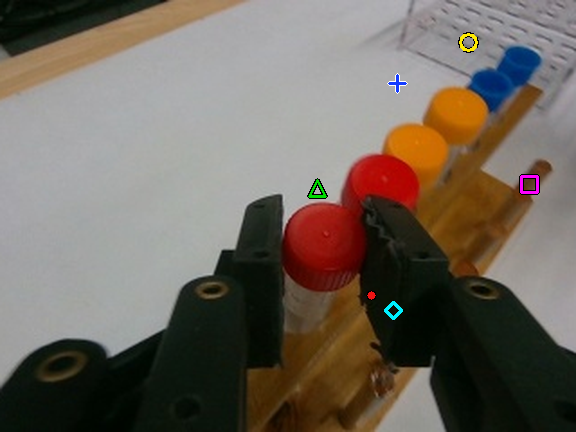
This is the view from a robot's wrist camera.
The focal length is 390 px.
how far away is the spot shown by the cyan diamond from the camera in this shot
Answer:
0.075 meters
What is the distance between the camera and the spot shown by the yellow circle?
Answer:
0.373 meters
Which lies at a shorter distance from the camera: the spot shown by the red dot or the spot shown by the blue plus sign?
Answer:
the spot shown by the red dot
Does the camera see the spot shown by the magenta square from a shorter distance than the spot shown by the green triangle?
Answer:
yep
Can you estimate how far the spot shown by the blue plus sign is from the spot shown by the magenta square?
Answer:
0.193 meters
